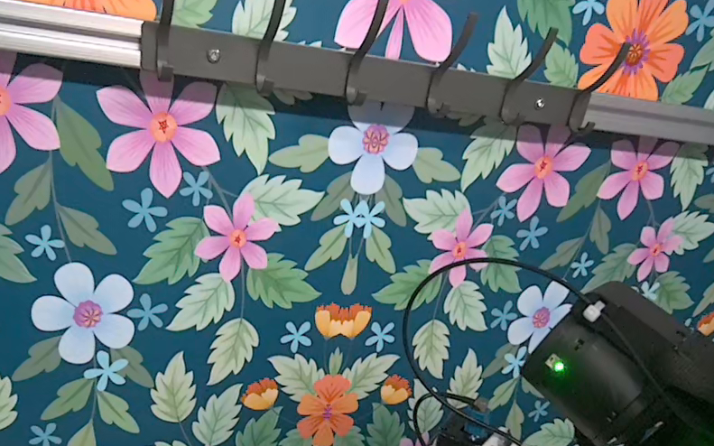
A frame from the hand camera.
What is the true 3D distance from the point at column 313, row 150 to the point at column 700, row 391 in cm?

~36.3 centimeters

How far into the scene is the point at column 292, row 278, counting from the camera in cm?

~58.6 centimeters

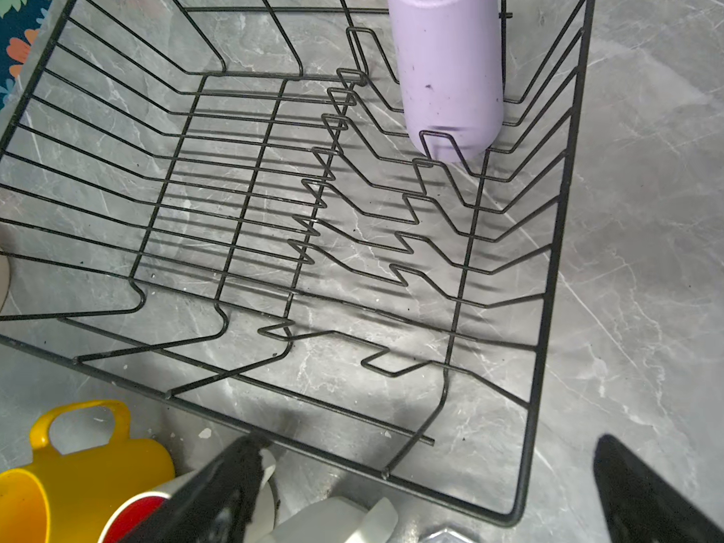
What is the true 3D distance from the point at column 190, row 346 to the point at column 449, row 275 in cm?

~26.7 centimeters

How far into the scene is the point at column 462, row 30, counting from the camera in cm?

~17.0 centimeters

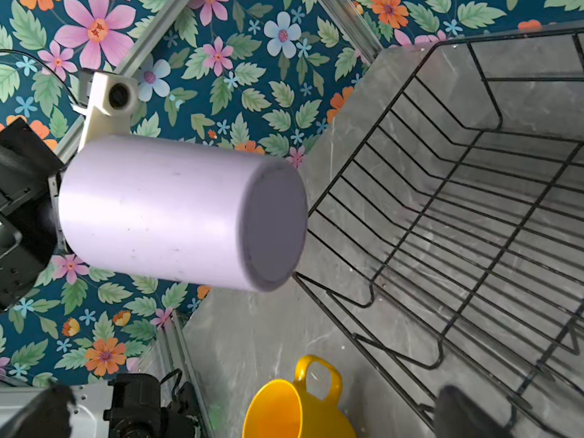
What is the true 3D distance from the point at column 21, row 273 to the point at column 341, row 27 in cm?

~78.1 centimeters

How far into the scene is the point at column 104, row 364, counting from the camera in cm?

~81.1 centimeters

